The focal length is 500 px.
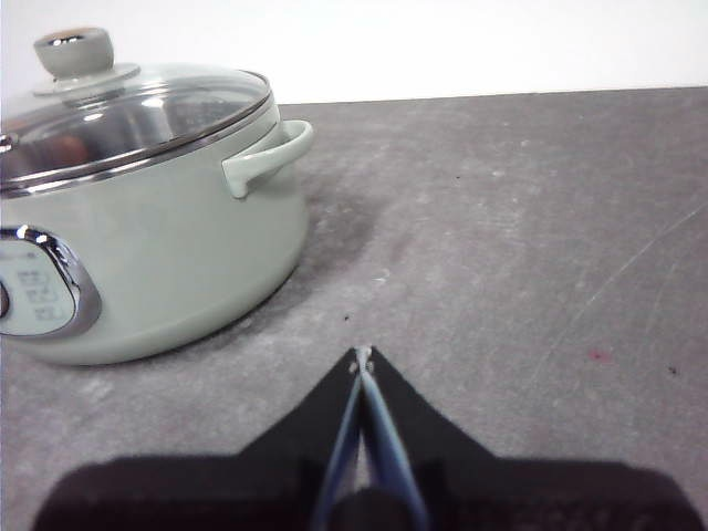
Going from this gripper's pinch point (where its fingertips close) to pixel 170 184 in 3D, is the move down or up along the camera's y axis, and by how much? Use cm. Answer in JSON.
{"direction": "up", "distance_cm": 7.0}

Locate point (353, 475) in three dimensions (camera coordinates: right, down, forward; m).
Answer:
(-0.002, 0.047, 0.111)

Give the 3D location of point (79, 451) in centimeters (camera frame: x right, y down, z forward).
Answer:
(-16.0, 10.6, 28.2)

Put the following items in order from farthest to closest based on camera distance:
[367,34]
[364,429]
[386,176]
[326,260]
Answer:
[367,34], [386,176], [326,260], [364,429]

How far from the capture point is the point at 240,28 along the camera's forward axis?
0.818 m

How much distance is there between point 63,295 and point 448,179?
1.199 ft

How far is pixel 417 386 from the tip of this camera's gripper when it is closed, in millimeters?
163

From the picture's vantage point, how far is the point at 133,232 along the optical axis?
0.276 m

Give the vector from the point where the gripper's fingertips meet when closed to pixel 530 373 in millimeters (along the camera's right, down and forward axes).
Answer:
(95, 36, 150)

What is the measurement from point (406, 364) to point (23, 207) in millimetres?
224

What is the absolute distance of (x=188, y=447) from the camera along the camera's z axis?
27.5cm

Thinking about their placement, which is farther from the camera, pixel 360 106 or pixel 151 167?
pixel 360 106

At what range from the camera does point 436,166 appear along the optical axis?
0.550 metres

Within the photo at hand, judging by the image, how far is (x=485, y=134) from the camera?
60.9 centimetres

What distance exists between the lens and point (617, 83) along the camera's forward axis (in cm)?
68.1

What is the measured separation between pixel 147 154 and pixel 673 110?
1.917 ft

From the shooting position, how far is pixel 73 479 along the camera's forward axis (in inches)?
2.13

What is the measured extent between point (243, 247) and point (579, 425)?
0.217m

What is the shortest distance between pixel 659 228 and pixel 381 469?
0.370 m

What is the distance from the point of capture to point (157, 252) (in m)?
0.286

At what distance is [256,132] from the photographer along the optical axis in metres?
0.321

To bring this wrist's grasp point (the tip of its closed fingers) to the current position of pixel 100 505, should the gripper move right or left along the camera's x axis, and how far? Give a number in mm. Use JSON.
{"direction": "left", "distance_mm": 27}

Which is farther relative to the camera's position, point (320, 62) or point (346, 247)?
point (320, 62)

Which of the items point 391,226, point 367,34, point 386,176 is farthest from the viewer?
point 367,34

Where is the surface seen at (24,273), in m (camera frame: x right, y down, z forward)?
(-0.182, 0.005, 0.270)

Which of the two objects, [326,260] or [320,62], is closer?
[326,260]

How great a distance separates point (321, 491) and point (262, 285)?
11.01 inches
